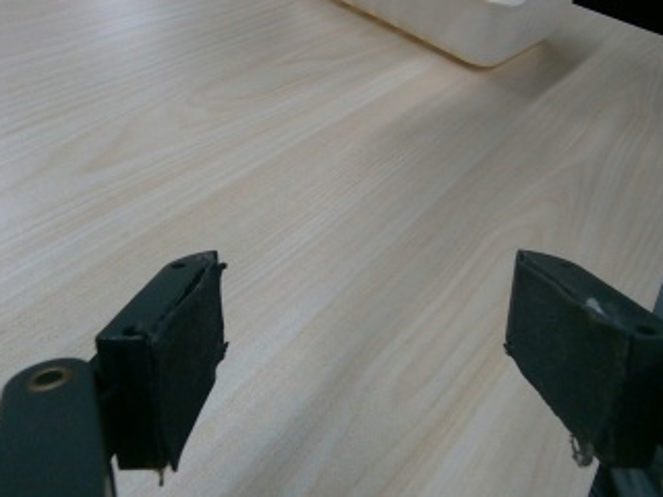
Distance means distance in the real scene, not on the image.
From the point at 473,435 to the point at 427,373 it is 1.0 in.
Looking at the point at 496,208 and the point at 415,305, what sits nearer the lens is the point at 415,305.
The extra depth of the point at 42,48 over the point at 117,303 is 4.4 in.
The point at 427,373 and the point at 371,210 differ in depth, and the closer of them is the point at 427,373.
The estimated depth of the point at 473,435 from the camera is 6.3 in.
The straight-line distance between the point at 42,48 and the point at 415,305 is 11.2 in.
